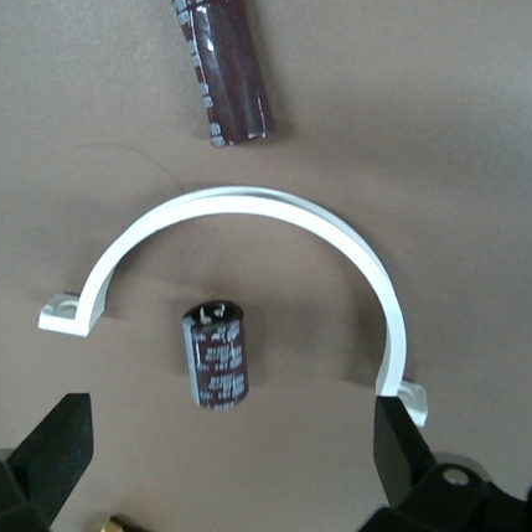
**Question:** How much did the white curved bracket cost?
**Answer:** The photo doesn't show what the white bracket cost, so I can't tell.

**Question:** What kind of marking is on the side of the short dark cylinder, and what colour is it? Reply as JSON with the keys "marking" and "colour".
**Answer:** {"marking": "printed text", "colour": "white"}

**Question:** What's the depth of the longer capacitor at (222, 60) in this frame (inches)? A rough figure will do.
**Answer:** 7

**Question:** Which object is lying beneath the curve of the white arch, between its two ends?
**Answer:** A short, dark cylinder with printing on its side is between the arch's two ends.

